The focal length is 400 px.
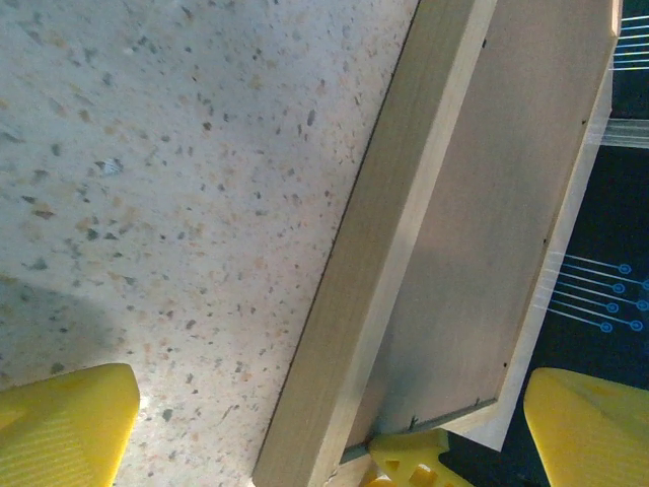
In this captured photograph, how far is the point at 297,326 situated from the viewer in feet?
0.514

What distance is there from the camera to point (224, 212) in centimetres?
11.7

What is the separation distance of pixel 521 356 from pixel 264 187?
621 mm

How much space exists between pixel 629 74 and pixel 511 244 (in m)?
0.550

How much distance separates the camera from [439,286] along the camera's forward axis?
21.6 cm

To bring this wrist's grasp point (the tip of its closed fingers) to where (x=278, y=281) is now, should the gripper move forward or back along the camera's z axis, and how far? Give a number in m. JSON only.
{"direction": "forward", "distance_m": 0.049}

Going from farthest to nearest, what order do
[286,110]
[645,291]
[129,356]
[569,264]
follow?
[569,264]
[645,291]
[286,110]
[129,356]

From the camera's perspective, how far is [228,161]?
0.114 m

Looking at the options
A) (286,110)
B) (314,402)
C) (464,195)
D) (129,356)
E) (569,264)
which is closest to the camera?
(129,356)

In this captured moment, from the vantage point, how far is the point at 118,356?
0.102 meters

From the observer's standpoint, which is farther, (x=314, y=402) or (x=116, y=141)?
(x=314, y=402)

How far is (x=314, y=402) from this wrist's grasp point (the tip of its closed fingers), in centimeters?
6.3

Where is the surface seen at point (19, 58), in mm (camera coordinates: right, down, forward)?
(-57, -34, 73)

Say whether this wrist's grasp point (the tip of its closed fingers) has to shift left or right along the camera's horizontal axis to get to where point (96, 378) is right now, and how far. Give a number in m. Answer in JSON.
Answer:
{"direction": "left", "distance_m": 0.048}

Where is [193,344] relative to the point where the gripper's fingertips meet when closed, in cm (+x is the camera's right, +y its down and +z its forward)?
(-4.1, -0.4, 2.6)

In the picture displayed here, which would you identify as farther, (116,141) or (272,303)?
(272,303)

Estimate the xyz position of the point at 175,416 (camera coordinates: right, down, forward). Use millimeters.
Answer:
(-46, 53, 121)

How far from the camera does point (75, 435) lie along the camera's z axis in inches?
2.85

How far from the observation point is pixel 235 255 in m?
0.124

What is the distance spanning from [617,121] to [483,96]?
722 millimetres

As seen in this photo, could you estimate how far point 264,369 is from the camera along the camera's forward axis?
147 mm

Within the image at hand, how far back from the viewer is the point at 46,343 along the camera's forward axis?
0.088 m

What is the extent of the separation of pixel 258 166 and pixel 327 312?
0.211ft

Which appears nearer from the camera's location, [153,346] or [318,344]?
[153,346]

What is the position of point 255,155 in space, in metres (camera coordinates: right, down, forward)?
(-0.021, -0.027, 0.120)

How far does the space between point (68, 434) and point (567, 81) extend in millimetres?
388

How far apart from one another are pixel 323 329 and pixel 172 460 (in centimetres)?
6.7
